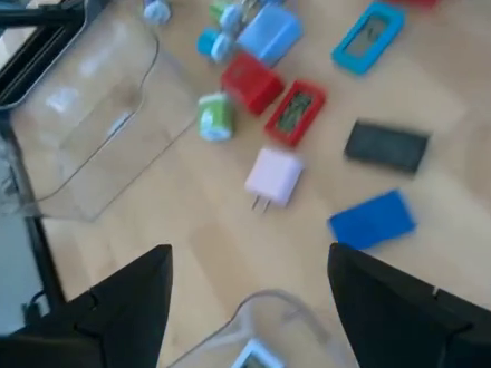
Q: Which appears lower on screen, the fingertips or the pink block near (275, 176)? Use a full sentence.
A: In the picture, the fingertips appear lower than the pink block near (275, 176).
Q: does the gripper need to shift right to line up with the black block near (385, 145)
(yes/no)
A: yes
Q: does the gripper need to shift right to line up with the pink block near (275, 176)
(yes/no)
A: yes
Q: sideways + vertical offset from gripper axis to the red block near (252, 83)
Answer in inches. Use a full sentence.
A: The alignment correction needed for the red block near (252, 83) in the gripper's own frame is 0.9 inches to the right and 1.4 inches up.
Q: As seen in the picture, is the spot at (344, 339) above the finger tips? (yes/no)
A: No.
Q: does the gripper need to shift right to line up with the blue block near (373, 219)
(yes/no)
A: yes
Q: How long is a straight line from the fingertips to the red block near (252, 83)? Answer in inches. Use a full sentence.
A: From the end effector fingertips to the red block near (252, 83) it is 11.9 inches.
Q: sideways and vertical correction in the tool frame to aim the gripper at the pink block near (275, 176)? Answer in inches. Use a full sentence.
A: Aligning the claw with the pink block near (275, 176) in the end effector's frame takes 1.6 inches to the right and 1.7 inches down.
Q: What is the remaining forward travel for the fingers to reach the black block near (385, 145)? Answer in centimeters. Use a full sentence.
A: For the fingertips to be even with the black block near (385, 145), the arm must advance 21.2 centimeters.
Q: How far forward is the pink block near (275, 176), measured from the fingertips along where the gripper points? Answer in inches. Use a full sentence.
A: Only counting the approach direction, the pink block near (275, 176) is forward of the fingertip plane by 9.1 inches.
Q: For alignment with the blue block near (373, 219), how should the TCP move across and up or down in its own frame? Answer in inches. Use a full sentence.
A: The sideways and vertical offset from the gripper's axis to the blue block near (373, 219) is 4.6 inches to the right and 2.6 inches down.
